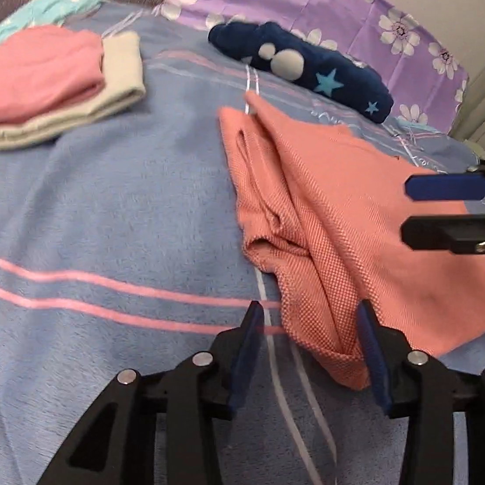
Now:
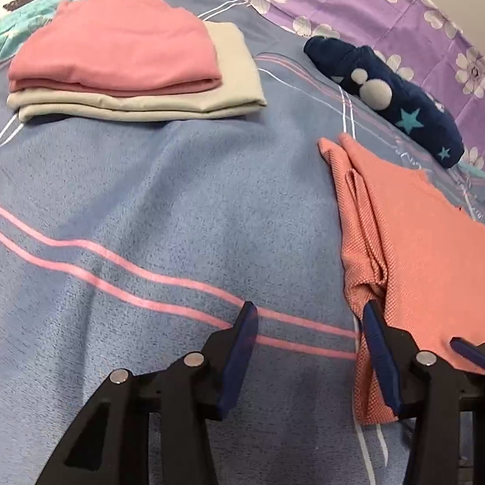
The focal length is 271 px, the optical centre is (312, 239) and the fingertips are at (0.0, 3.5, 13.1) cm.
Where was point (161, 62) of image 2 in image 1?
[53, 82]
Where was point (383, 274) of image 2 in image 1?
[281, 223]
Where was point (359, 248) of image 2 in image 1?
[251, 204]
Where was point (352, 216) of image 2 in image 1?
[243, 175]
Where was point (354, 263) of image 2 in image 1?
[248, 222]
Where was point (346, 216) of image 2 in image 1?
[236, 177]
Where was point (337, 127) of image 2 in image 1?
[237, 100]
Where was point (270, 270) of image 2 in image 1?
[147, 247]
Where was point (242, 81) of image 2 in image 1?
[123, 77]
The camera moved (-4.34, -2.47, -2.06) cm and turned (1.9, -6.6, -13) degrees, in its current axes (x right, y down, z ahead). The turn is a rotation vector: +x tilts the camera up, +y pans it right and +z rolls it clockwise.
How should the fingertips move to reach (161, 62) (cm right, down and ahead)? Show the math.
Match in image 1: (53, 82)
Lens distortion: too large to triangulate
Depth ≈ 16.1 cm
Right of the camera ≈ -12.4 cm
Down from the camera ≈ -14.6 cm
From the fingertips = (right, down, depth) - fingertips = (-12.4, -14.6, 16.1) - (0.0, 3.5, 13.1) = (-12.4, -18.1, 3.0) cm
Between the fingers? no
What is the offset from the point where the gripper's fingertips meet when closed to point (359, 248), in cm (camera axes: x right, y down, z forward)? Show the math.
Match in image 1: (251, 204)
Lens distortion: small
Corrected for the turn = (251, 204) rotated by (-1.9, 6.6, 13) degrees = (291, 205)
Disparity in x = 291 - 359 = -68 px
Pixels from centre = 291 - 312 = -21 px
Depth = (focal length × move right - pixels from centre × move ahead) / disparity = (271 × (-4.34) - (-21) × (-2.06)) / (-68) = (-1176.14 - 43.26) / (-68) = -1219.4 / (-68) = 17.9 cm
Right of the camera = (x - centre x) × depth / focal length = (359 - 312) × 17.9 / 271 = 3.1 cm
Down from the camera = (y - centre y) × depth / focal length = (248 - 239) × 17.9 / 271 = 0.6 cm
From the fingertips = (right, down, depth) - fingertips = (3.1, 0.6, 17.9) - (0.0, 3.5, 13.1) = (3.1, -2.9, 4.8) cm
Between the fingers? no
